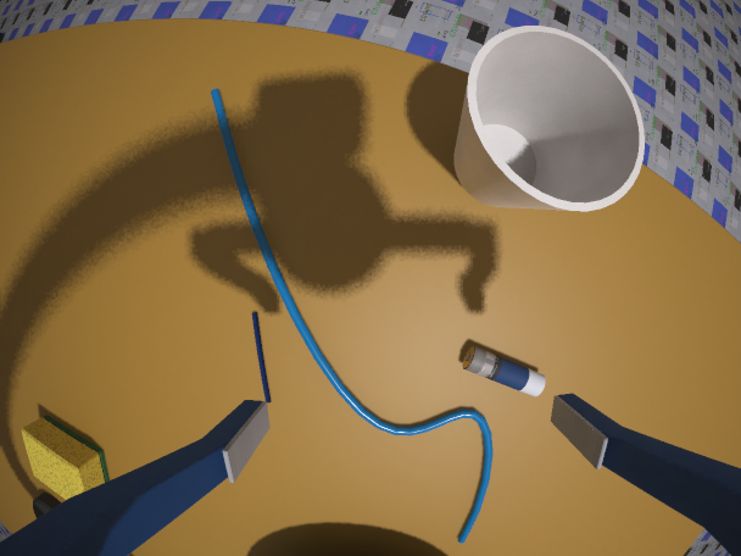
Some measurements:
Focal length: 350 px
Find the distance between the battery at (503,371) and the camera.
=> 183 mm.
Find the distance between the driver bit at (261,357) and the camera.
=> 192 mm.
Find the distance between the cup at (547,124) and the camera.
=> 154 mm.
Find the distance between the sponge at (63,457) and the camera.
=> 170 mm.
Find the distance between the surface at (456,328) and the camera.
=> 194 mm.
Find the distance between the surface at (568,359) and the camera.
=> 198 mm.
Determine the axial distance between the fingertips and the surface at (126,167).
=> 82 mm.
